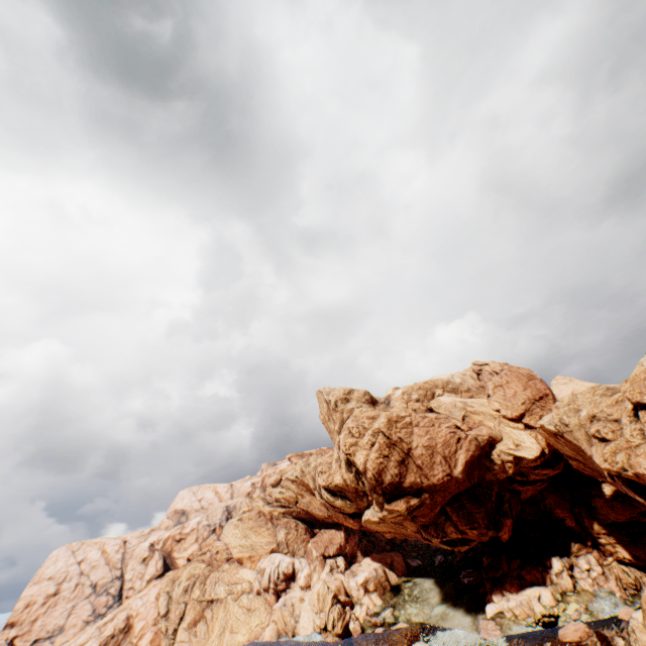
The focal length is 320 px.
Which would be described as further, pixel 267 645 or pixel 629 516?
pixel 267 645

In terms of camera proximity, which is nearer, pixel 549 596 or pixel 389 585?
pixel 549 596

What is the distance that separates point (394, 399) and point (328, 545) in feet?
131

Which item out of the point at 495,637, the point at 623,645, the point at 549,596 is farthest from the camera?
the point at 549,596

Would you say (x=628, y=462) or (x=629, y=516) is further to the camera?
(x=629, y=516)

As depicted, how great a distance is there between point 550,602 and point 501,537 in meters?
9.54

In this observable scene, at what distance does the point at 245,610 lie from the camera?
74.3 metres

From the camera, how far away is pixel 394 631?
57.5m

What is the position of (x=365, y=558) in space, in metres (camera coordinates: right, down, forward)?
(10.24, 56.28, 77.12)

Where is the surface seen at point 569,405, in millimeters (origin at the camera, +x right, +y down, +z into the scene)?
(34168, 11389, 44719)

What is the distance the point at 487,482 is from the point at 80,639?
103 meters

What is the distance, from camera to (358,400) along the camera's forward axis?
66312mm

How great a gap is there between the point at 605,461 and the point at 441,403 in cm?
2882

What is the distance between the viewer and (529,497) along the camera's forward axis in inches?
2405

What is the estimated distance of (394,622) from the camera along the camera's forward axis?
60469 millimetres

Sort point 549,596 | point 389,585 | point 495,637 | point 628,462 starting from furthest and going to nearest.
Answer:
point 389,585
point 549,596
point 495,637
point 628,462

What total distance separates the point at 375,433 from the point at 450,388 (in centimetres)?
2251

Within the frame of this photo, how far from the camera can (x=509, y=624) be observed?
4878 centimetres

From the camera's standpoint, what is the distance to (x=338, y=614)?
60219mm

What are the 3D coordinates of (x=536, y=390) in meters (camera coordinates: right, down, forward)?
(39.51, 12.42, 59.78)

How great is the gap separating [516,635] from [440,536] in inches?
568

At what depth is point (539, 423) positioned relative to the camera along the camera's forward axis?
50688 millimetres

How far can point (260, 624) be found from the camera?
71.5m
